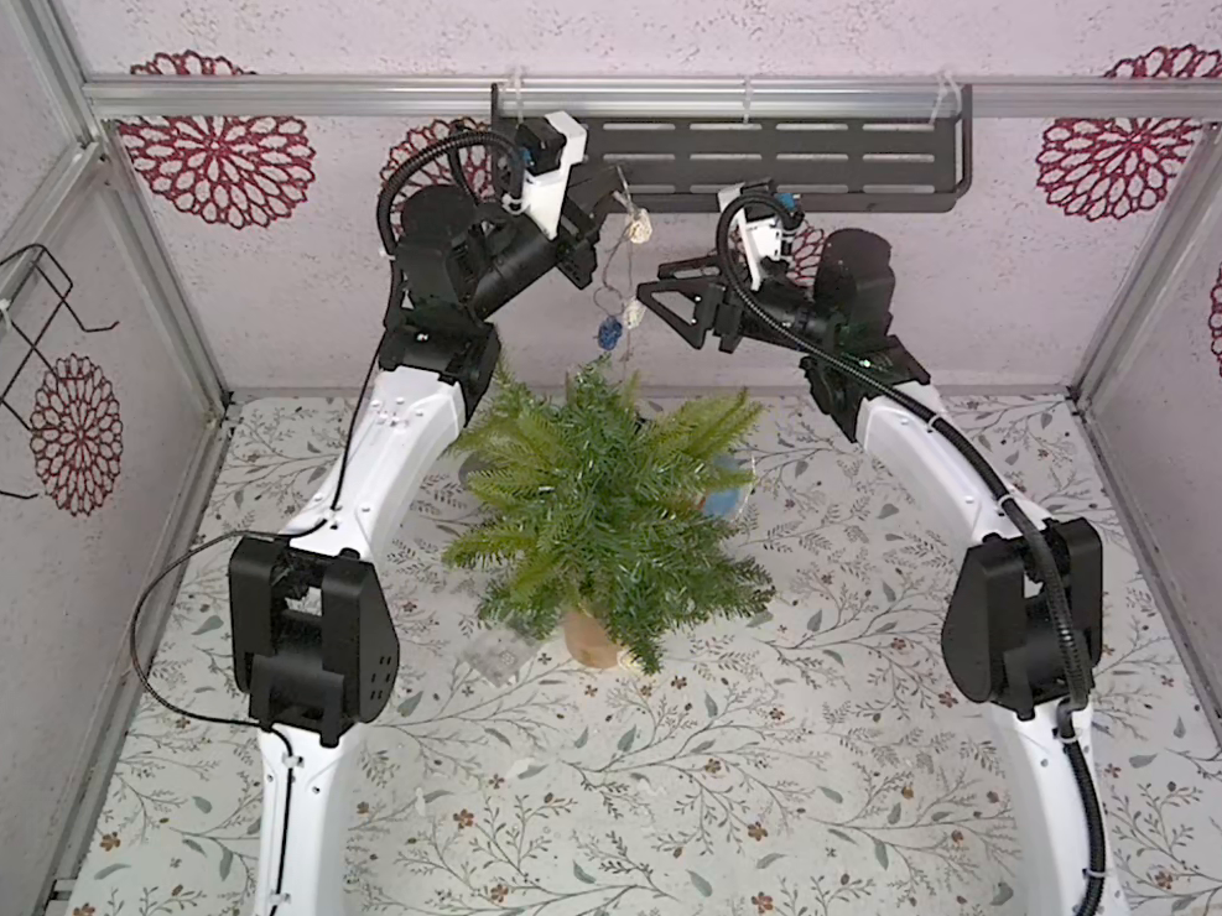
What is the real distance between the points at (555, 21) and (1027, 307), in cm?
69.8
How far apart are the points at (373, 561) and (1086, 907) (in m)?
0.552
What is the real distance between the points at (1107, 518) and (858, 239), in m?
0.575
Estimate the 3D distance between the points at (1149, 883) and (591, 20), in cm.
97.2
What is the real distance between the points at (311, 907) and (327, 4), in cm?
79.8
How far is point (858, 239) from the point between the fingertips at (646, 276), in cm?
20.3
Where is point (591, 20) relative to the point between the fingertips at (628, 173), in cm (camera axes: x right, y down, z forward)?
-3.5, -18.5, 10.1
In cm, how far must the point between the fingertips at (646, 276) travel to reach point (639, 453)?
21.4
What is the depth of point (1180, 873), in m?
0.848
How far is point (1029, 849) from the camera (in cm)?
67.9
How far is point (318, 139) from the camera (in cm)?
99.5
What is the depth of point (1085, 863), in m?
0.655
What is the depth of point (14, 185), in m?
0.870
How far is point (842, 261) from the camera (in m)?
0.759
